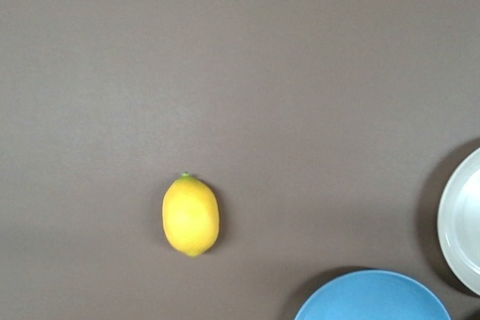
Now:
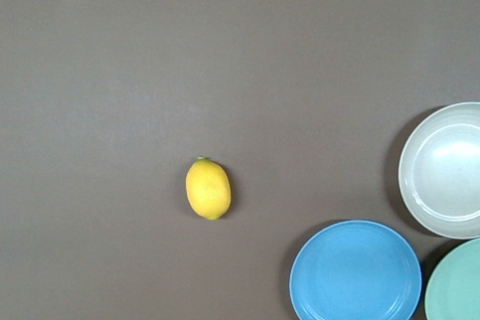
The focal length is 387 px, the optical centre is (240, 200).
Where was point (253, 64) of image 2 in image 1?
[264, 61]
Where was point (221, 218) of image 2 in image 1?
[204, 253]
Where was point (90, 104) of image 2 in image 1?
[53, 94]
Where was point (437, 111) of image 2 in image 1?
out of view
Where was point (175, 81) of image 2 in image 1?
[162, 75]
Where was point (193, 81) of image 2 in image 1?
[185, 77]
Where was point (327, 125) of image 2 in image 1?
[350, 146]
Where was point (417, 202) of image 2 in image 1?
[457, 252]
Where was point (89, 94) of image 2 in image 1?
[52, 82]
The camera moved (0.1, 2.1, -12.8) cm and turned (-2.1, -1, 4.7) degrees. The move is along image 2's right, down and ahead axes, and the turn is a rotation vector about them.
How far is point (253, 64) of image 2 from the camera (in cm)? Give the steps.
Match in image 1: (264, 61)
Lens distortion: small
With the camera's turn undone = (264, 61) rotated by (2.1, 1, -4.7) degrees = (259, 43)
Shift in y = 43 - 64 = -21 px
Pixels from centre = 43 - 200 = -157 px
Depth = (focal length · move down - pixels from centre · move ahead) / shift = (387 · 2.1 - (-157) · (-12.8)) / (-21) = (812.7 - 2009.6) / (-21) = -1196.9 / (-21) = 57.0 cm
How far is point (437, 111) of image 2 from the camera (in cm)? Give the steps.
Match in image 1: out of view, so can't triangulate
Depth ≈ 54.4 cm
